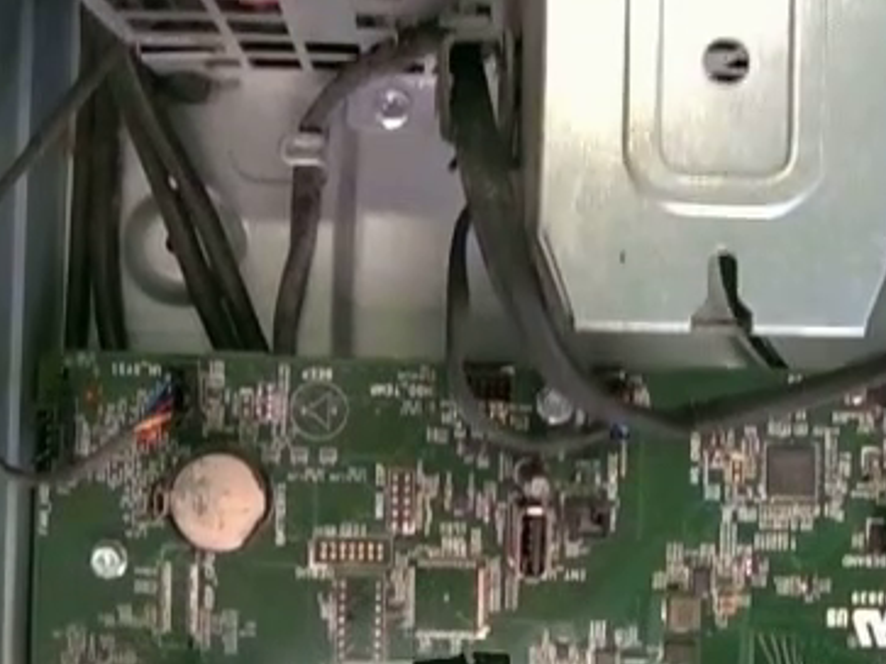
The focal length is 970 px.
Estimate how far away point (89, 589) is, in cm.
20.6
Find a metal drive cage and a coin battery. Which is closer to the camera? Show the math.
Metal drive cage: pixel (721, 69), depth: about 12.7 cm
Coin battery: pixel (213, 499), depth: about 20.0 cm
Comparison: 12.7 < 20.0
Answer: metal drive cage
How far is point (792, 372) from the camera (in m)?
0.21
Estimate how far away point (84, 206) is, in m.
0.22
